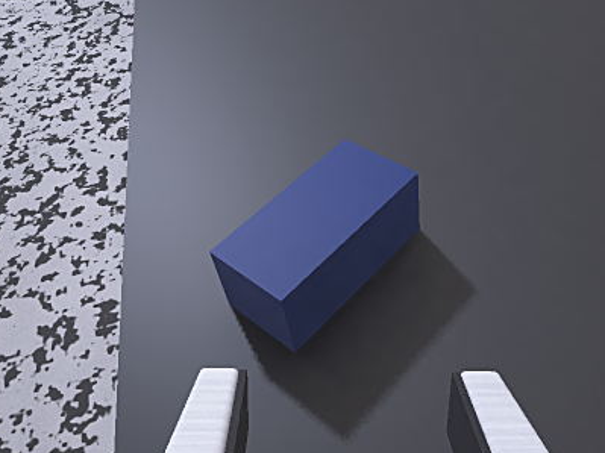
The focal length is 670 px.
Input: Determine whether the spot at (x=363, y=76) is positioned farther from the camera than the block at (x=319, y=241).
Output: yes
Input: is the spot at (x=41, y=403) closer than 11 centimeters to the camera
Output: no
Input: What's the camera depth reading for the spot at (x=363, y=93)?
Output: 23.3 centimeters
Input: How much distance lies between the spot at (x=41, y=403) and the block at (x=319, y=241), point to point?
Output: 8.0 centimeters
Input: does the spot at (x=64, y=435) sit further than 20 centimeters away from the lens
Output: no
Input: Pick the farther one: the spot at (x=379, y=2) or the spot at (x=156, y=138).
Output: the spot at (x=379, y=2)
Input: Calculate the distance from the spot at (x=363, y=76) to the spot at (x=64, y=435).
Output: 15.3 centimeters
